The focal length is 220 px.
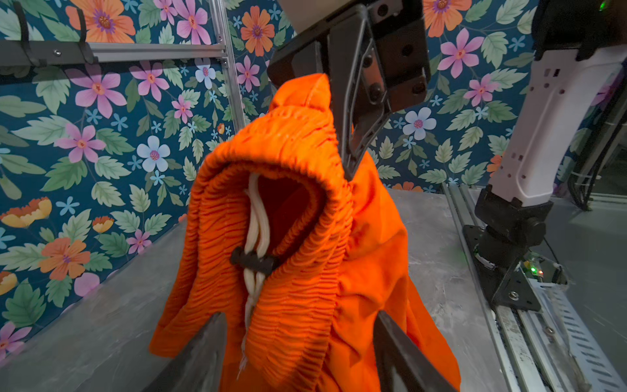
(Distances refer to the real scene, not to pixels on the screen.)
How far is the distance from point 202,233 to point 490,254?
1.702ft

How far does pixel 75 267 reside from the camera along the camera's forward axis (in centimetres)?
44.5

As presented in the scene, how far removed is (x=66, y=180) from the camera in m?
0.420

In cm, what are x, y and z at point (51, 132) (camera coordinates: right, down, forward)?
(-45.1, -11.2, 39.3)

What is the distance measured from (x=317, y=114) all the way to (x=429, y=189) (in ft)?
2.521

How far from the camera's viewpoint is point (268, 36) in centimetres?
68.2

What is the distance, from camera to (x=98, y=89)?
1.474 ft

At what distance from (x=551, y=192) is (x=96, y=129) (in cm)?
81.4

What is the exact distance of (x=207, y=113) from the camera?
28.28 inches

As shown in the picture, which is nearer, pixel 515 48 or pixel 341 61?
pixel 341 61

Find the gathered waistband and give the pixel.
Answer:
(294, 203)

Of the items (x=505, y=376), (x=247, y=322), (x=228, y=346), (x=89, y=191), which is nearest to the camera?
(x=228, y=346)

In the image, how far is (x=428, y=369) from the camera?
0.062 meters

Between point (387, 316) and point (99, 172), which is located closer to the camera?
point (387, 316)

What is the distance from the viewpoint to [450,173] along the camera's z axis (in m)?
0.690

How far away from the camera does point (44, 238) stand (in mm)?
400

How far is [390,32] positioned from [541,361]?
0.441 metres

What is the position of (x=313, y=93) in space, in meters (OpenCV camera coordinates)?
(0.006, -0.048, 0.108)
